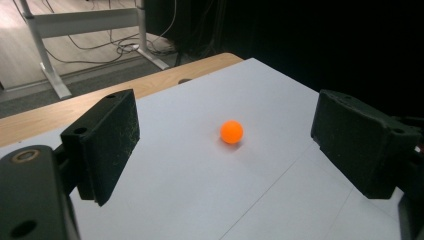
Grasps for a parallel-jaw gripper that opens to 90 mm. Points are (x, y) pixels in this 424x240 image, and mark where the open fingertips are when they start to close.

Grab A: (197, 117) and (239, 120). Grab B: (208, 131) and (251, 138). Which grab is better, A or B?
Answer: B

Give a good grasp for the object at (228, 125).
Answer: [[206, 135], [251, 137]]

